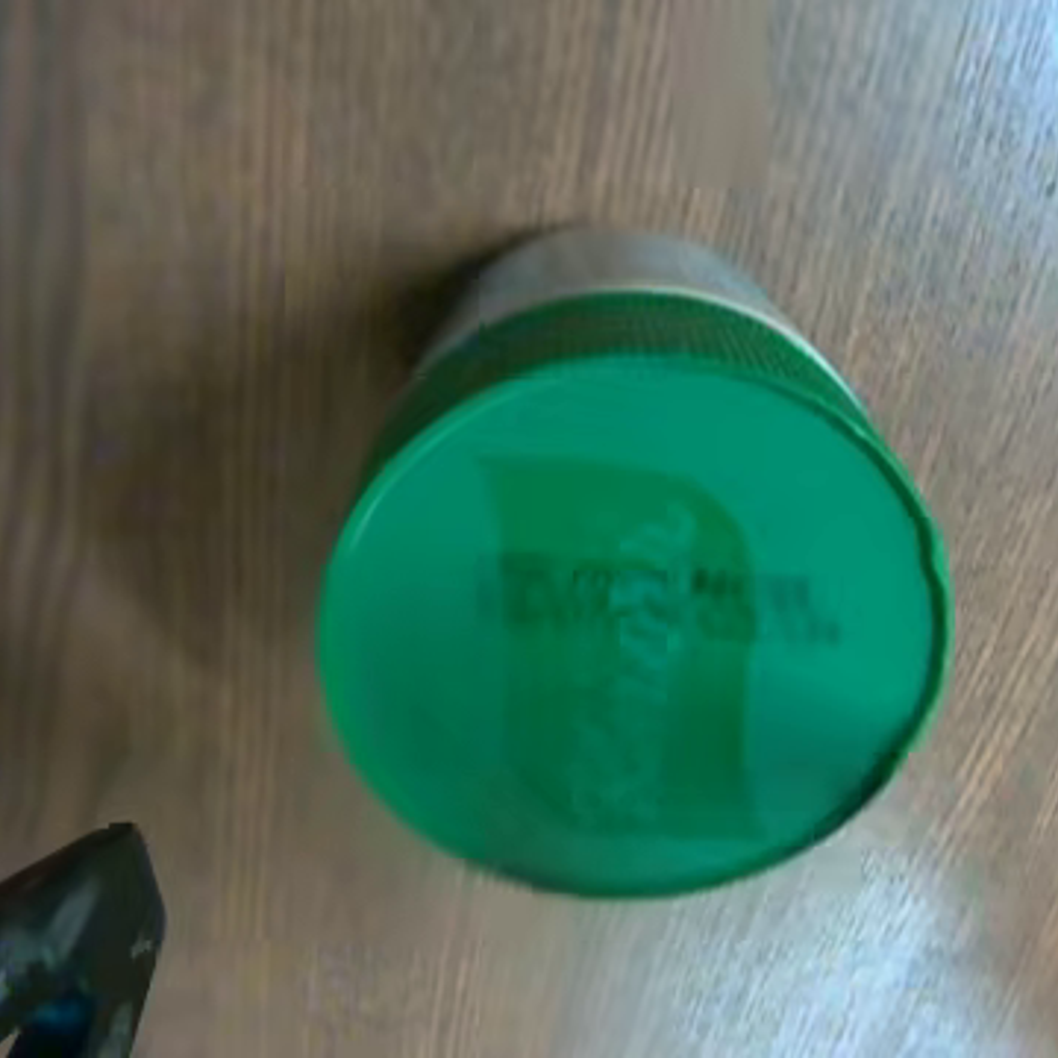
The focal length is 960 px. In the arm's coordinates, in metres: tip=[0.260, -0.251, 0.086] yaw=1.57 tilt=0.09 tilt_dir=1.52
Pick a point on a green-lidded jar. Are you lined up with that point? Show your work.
Green-lidded jar: pixel (630, 630)
Spot straight below the gripper: (653, 792)
Offset right in the picture ≈ -0.002 m
Offset up in the picture ≈ 0.021 m
Picture right, in the arm's axes = (cos(yaw), sin(yaw)) = (cos(1.57), sin(1.57)) = (0.001, 1.000)
Picture up, in the arm's axes = (-sin(yaw), cos(yaw)) = (-1.000, 0.001)
Move = offset right × picture right + offset up × picture up = -0.002 × (0.001, 1.000) + 0.021 × (-1.000, 0.001) = (-0.021, -0.002) m
Goal = tip + move = (0.260, -0.251) + (-0.021, -0.002) = (0.239, -0.253) m
Distance to move = √((-0.021)² + (-0.002)²) = 0.021 m
Lined up (within 0.02 m)? 0.021 ≥ 0.02, so no
